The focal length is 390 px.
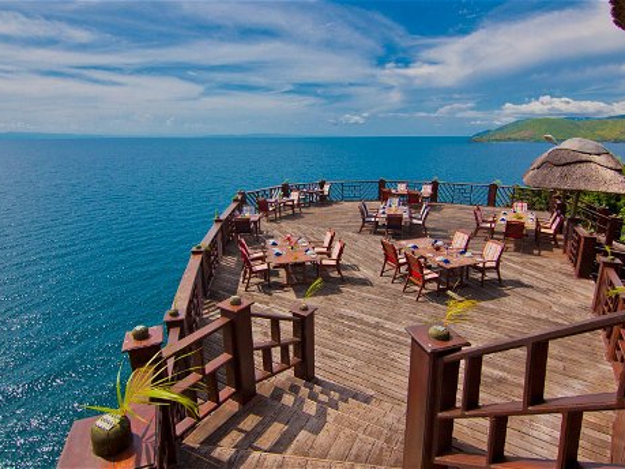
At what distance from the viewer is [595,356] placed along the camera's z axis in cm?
554

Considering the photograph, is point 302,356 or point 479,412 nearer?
point 479,412

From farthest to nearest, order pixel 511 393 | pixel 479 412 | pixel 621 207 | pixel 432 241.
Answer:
pixel 621 207, pixel 432 241, pixel 511 393, pixel 479 412

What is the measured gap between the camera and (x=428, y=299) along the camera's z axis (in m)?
7.78

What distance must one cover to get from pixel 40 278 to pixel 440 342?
23.5m

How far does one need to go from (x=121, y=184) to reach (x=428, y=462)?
6746 cm

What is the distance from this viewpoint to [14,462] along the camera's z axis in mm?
9793

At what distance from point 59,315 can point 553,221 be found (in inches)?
738

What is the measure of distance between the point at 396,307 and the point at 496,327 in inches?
68.9

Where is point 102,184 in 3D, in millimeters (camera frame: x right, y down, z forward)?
(-33000, -7835, 62331)

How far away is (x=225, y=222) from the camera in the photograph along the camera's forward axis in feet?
35.7

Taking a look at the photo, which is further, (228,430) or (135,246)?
(135,246)

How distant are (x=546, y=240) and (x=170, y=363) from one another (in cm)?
1123

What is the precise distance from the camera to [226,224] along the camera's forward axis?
36.6 ft

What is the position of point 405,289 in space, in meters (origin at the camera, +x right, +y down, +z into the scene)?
(1.96, 1.16, 8.17)

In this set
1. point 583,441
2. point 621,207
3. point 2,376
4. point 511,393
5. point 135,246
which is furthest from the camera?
point 135,246

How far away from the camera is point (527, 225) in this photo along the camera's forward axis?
10628 mm

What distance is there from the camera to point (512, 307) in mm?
7307

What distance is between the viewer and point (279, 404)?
4.43 meters

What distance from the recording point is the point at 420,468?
2752mm

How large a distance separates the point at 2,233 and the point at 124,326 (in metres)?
21.2

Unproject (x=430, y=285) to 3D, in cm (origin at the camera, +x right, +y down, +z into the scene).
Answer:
(260, 112, 848)

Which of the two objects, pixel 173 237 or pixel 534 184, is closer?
pixel 534 184
